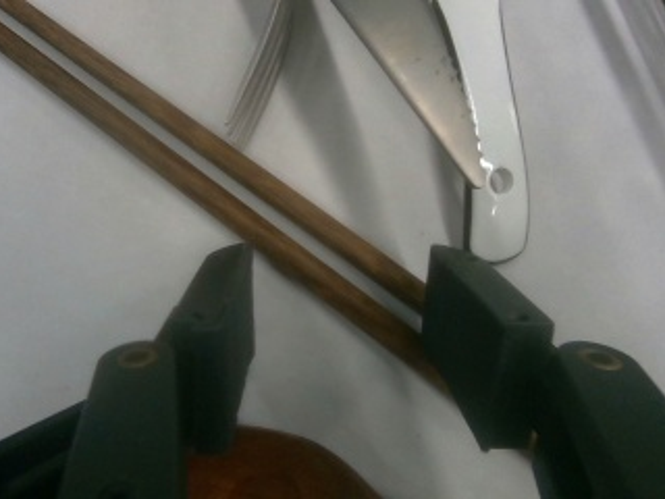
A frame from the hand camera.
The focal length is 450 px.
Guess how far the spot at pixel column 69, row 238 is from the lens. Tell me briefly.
104 millimetres.
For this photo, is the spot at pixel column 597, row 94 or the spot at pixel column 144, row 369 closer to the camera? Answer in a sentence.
It's the spot at pixel column 144, row 369.
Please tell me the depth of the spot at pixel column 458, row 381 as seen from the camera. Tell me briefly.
Approximately 81 millimetres.
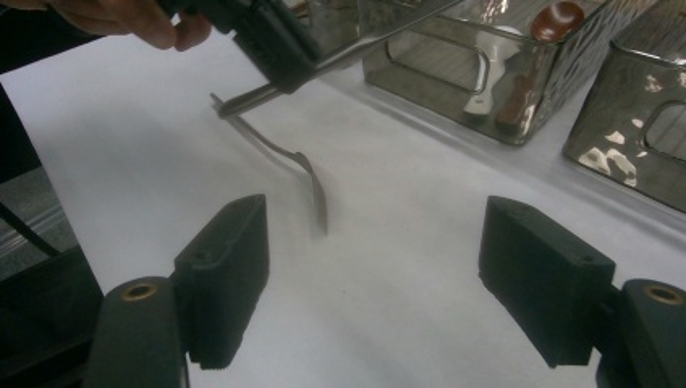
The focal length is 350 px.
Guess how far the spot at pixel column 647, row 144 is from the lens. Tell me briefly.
186 millimetres.
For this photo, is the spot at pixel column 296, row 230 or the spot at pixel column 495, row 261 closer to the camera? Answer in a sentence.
It's the spot at pixel column 495, row 261.
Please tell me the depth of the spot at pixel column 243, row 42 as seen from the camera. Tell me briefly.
Approximately 174 millimetres.
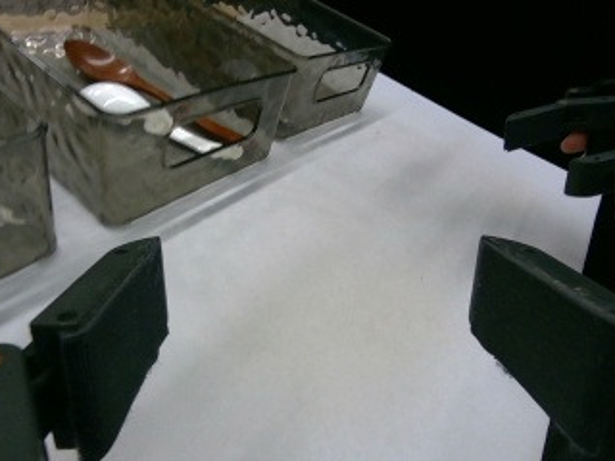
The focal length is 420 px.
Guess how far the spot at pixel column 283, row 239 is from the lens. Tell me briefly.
279 millimetres.
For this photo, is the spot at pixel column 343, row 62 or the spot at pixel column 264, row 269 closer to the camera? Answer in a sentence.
It's the spot at pixel column 264, row 269.
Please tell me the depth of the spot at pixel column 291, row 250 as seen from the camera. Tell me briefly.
Approximately 273 millimetres.
